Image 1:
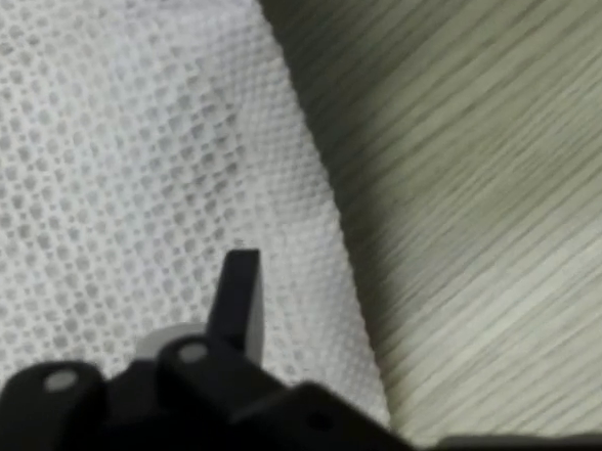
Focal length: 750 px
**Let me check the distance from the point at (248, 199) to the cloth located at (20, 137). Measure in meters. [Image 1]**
approximately 0.065 metres

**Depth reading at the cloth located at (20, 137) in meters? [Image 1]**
approximately 0.205 metres

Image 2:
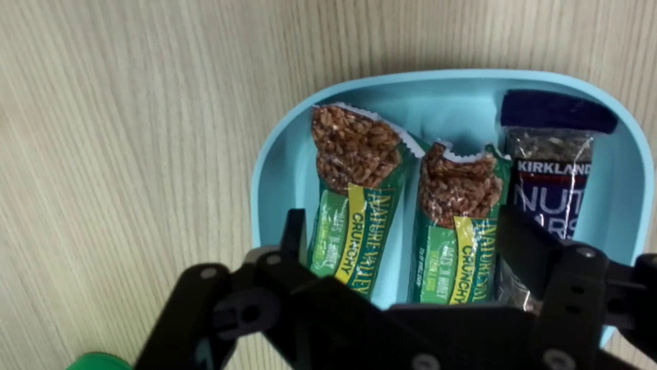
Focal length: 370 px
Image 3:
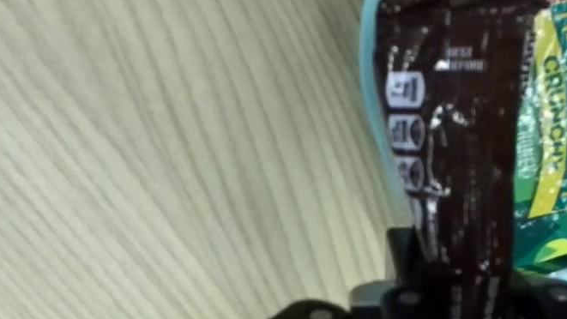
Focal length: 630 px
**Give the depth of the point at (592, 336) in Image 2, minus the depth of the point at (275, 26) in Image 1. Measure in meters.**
-0.136 metres

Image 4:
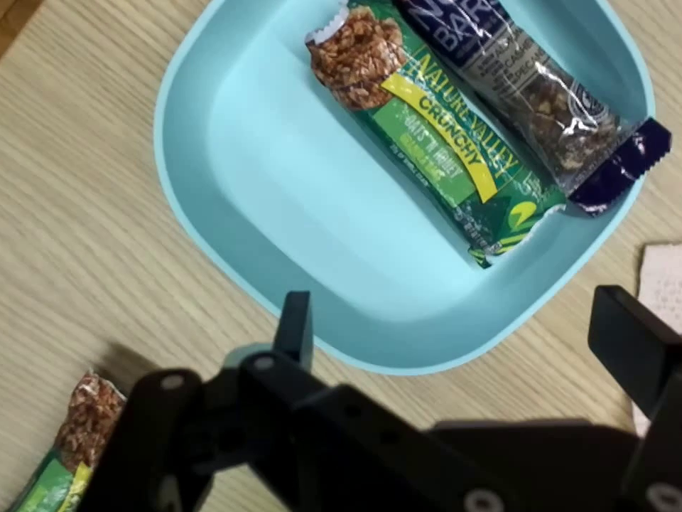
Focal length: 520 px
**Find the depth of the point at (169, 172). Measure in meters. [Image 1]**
approximately 0.196 metres

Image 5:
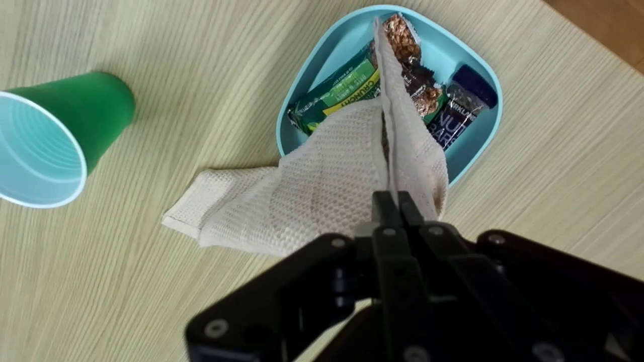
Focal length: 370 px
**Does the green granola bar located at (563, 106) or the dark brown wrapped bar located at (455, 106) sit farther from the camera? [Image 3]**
the green granola bar

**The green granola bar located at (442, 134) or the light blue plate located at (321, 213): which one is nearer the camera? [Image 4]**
the green granola bar

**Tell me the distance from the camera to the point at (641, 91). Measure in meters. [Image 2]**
approximately 0.178 metres

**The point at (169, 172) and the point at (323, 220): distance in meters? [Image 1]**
approximately 0.042 metres

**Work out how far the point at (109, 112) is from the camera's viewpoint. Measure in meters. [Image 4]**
approximately 0.232 metres

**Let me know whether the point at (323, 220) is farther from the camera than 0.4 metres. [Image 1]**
no

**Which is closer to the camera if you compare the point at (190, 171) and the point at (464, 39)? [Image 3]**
the point at (464, 39)

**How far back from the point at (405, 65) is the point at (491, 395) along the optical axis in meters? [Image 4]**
approximately 0.071 metres

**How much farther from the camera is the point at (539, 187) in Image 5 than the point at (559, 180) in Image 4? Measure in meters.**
0.172 metres

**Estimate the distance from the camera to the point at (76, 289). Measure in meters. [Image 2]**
approximately 0.262 metres

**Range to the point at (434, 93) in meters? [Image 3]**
approximately 0.123 metres

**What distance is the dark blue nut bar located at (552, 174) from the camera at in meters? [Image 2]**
approximately 0.170 metres

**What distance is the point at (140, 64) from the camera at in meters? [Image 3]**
approximately 0.200 metres

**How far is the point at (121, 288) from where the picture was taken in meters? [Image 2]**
approximately 0.257 metres

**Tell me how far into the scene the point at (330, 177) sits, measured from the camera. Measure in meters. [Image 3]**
approximately 0.219 metres

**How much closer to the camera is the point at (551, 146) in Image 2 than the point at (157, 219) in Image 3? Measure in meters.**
0.049 metres

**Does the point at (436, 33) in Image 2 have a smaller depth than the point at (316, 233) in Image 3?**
yes

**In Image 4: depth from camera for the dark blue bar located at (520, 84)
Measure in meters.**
approximately 0.209 metres

